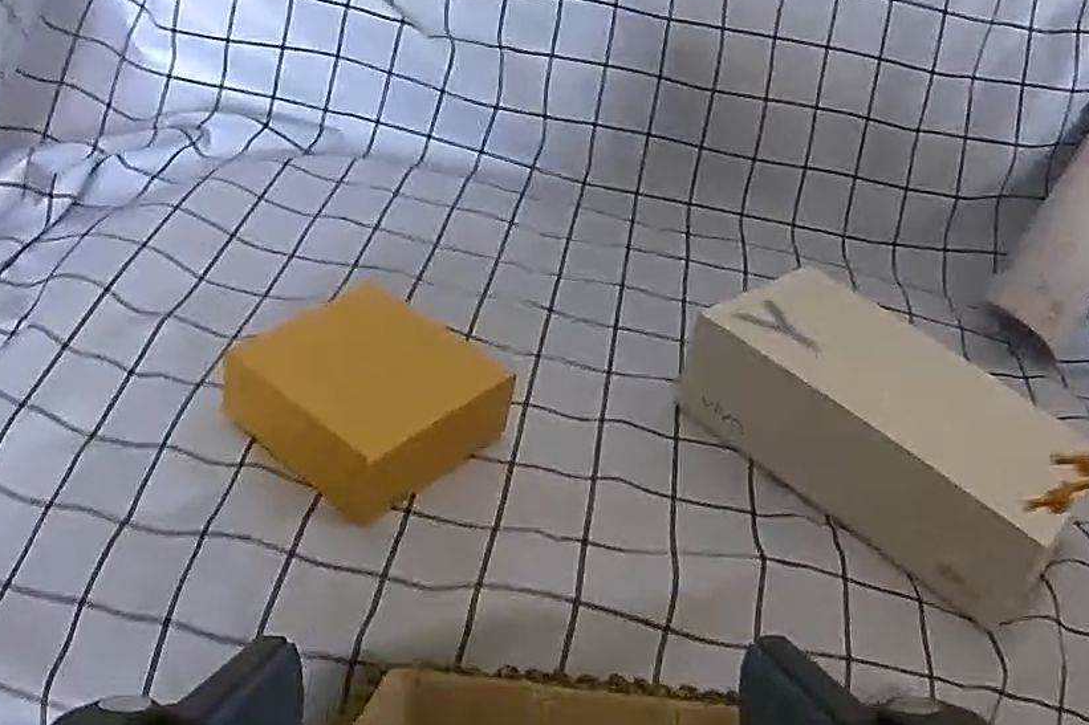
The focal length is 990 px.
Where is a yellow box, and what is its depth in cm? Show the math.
Position in the image: (368, 395)
Edge pixels: (282, 325), (455, 467)
Size in the image = √((455 - 282)² + (467 - 325)²) = 224 px
Physical size ≈ 9.0 cm
Distance = focal length × physical size / size in the image = 990 × 9.0 / 224 = 39.8 cm
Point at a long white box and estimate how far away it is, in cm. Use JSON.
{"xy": [890, 431], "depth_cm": 37.0}
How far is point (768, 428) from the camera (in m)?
0.413
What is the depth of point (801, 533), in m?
0.386
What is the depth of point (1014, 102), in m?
0.541
